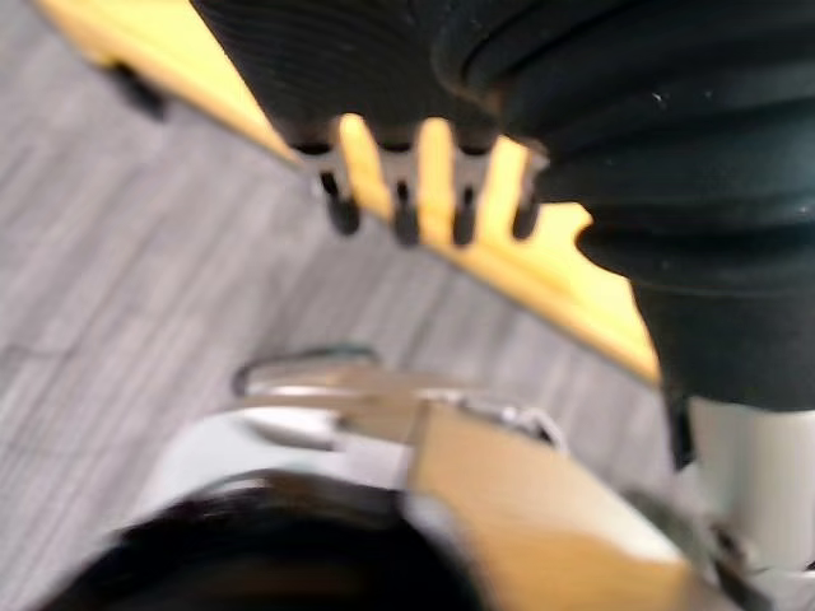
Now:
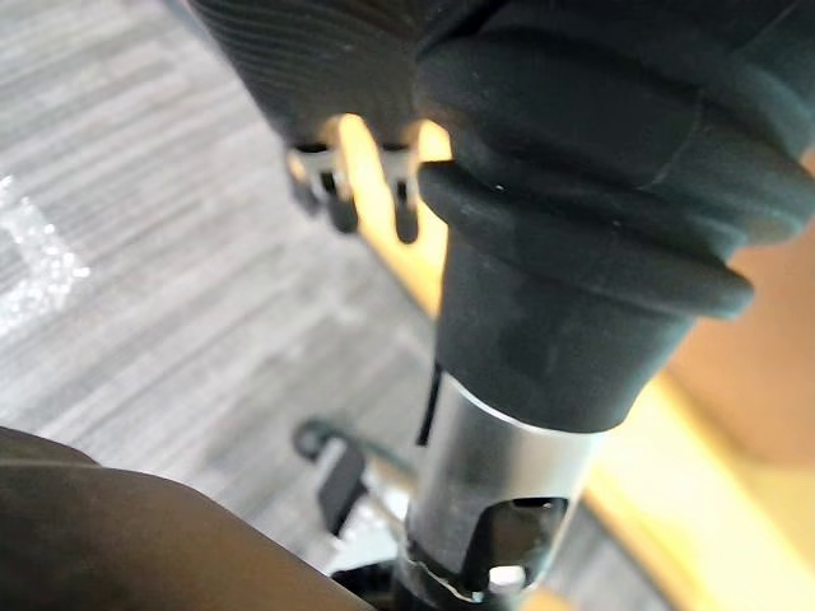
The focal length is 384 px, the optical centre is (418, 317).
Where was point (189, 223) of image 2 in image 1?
[28, 162]
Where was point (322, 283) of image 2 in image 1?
[202, 180]
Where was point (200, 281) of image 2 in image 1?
[68, 221]
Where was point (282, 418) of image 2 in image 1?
[215, 331]
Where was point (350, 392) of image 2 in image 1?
[277, 285]
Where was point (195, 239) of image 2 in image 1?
[43, 178]
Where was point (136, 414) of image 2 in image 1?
[64, 373]
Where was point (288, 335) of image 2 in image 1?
[187, 248]
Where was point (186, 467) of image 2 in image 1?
[137, 405]
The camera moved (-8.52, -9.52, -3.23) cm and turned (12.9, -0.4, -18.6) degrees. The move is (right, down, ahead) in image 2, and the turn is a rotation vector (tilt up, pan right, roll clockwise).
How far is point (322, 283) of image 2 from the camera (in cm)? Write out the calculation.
In image 1: (202, 180)
Lens distortion: small
Without the rotation = (202, 180) rotated by (-12.9, 0.4, 18.6) degrees = (258, 215)
Shift in y = 215 - 283 = -68 px
Pixels from centre = 215 - 317 = -102 px
Depth = (focal length * move down - pixels from centre * move ahead) / shift = (384 * (-9.52) - (-102) * (-3.23)) / (-68) = (-3655.68 - 329.46) / (-68) = -3985.14 / (-68) = 58.6 cm
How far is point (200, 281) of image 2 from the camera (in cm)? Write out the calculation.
In image 1: (68, 221)
Lens distortion: small
Without the rotation = (68, 221) rotated by (-12.9, 0.4, 18.6) degrees = (125, 210)
Shift in x = 125 - 200 = -75 px
Pixels from centre = 125 - 418 = -293 px
Depth = (focal length * move right - pixels from centre * move ahead) / shift = (384 * (-8.52) - (-293) * (-3.23)) / (-75) = (-3271.68 - 946.39) / (-75) = -4218.07 / (-75) = 56.2 cm
